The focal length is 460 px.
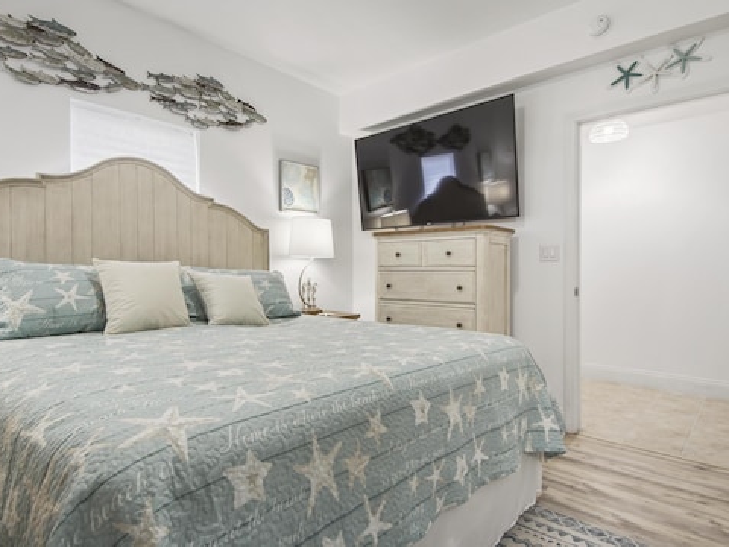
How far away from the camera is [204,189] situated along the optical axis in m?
3.22

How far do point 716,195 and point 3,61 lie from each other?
16.7 ft

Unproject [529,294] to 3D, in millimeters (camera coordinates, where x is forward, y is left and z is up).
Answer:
(3296, -1140, -143)

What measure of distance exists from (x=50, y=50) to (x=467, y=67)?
8.77 feet

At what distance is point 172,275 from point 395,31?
2.23 m

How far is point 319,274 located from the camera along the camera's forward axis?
13.3 feet

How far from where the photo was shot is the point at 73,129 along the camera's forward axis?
261 cm

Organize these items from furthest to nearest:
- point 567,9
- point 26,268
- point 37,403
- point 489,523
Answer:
1. point 567,9
2. point 26,268
3. point 489,523
4. point 37,403

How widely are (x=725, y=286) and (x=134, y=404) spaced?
4.58m

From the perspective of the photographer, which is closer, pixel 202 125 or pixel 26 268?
pixel 26 268

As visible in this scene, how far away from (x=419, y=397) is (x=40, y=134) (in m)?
2.48

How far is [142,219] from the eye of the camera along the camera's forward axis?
9.11ft

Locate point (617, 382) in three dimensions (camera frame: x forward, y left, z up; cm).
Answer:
(443, -233, -101)

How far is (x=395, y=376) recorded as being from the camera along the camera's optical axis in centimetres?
133

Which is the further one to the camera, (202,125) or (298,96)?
(298,96)

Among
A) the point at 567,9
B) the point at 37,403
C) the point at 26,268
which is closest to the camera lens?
the point at 37,403

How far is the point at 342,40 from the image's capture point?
10.8ft

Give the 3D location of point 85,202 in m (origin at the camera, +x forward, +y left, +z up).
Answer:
(2.55, 1.58, 0.40)

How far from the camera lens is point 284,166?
12.3ft

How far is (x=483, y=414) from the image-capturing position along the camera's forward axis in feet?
5.29

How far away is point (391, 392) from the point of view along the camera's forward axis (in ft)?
4.13

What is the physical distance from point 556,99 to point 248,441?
3.13 metres

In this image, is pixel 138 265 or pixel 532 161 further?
pixel 532 161
